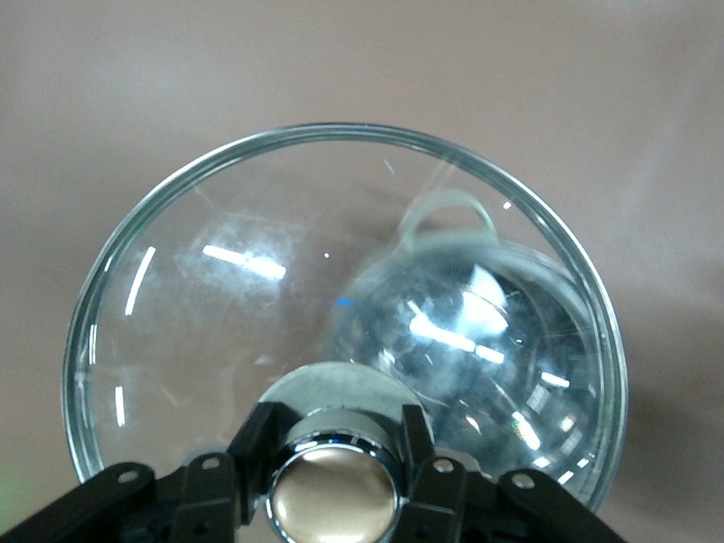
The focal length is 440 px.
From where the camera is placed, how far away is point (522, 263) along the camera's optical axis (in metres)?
0.212

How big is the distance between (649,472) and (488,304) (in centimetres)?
42.6

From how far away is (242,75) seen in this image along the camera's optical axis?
0.445 meters

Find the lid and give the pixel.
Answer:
(226, 294)

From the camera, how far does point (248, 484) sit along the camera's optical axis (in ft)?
0.408

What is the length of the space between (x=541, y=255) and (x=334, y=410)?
0.404ft

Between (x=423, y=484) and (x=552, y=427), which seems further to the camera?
(x=552, y=427)

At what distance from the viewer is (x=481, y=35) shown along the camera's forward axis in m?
0.430

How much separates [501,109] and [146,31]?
0.369 m

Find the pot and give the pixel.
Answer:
[475, 328]

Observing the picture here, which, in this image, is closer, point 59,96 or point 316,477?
point 316,477

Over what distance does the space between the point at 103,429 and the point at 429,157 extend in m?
0.357

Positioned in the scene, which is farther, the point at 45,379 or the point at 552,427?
the point at 45,379

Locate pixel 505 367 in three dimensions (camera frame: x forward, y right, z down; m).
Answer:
(0.218, 0.070, 0.045)

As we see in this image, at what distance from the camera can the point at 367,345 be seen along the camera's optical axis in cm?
23.7

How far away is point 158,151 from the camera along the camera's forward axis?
0.460 metres

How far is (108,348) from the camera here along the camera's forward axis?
220mm

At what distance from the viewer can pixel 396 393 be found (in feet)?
0.519

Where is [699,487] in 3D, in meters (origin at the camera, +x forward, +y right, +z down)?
(0.490, 0.375, 0.237)
